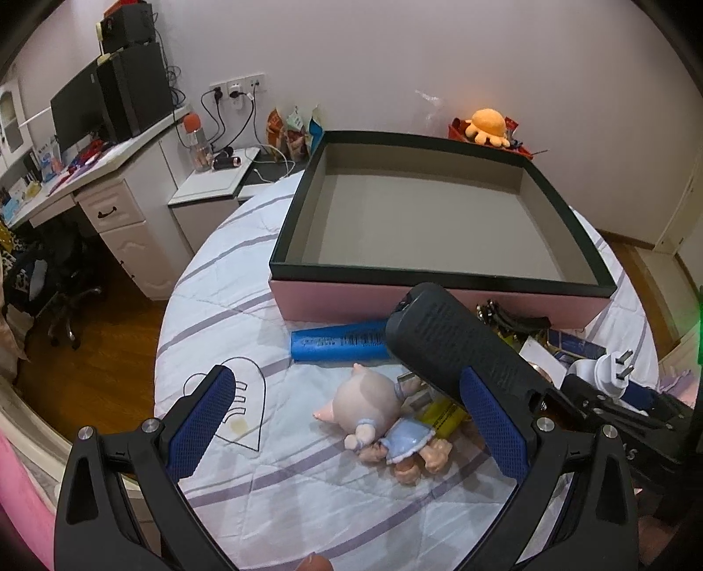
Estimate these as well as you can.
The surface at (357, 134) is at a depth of 29.6 cm.
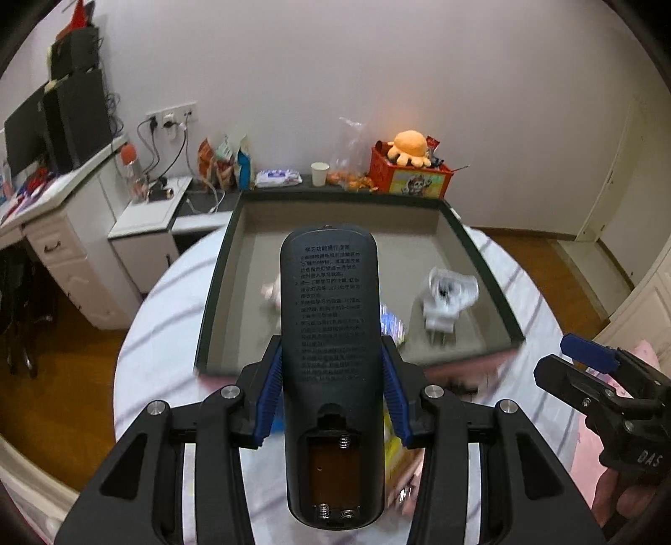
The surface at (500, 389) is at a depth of 20.5 cm.
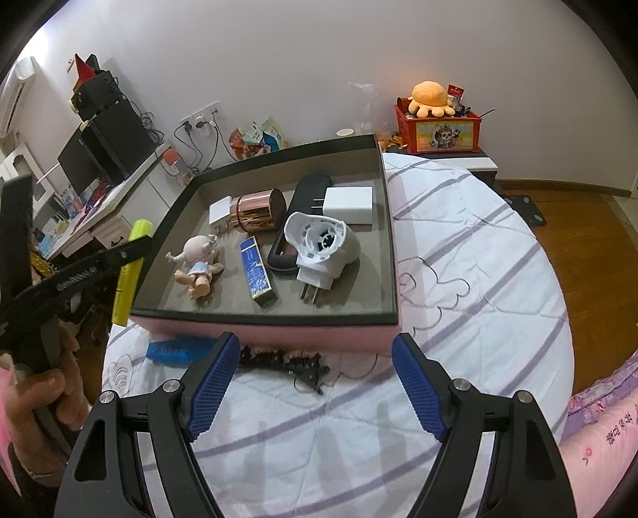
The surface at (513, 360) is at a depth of 12.8 cm.
